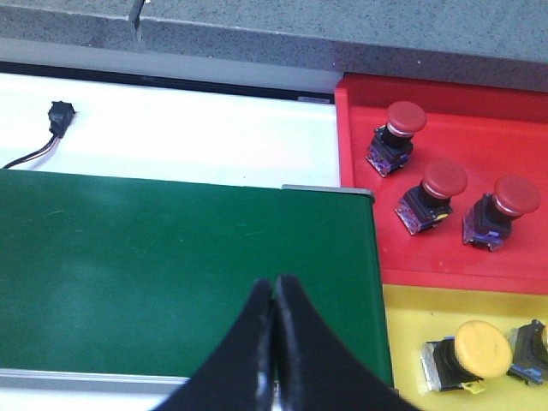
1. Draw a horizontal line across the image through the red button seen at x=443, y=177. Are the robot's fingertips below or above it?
The robot's fingertips appear below the red button seen at x=443, y=177 in the image.
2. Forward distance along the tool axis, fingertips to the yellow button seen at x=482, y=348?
Still 133 mm.
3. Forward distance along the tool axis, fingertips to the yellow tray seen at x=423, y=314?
Still 215 mm.
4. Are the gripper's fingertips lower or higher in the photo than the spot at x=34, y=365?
The gripper's fingertips are higher in the photo.
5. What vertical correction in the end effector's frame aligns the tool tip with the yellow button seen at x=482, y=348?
The up/down move of the end effector in its own frame that lines it up with the yellow button seen at x=482, y=348 is 124 mm down.
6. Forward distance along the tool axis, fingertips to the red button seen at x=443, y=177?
Still 245 mm.
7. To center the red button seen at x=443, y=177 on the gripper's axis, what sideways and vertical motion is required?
The in-plane displacement from the gripper axis to the red button seen at x=443, y=177 amounts to 142 mm to the right and 41 mm down.
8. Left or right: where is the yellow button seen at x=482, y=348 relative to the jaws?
That's right.
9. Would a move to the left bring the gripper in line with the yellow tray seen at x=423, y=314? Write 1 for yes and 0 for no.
0
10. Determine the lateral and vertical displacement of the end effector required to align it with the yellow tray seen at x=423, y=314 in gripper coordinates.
The alignment correction needed for the yellow tray seen at x=423, y=314 in the gripper's frame is 129 mm to the right and 157 mm down.
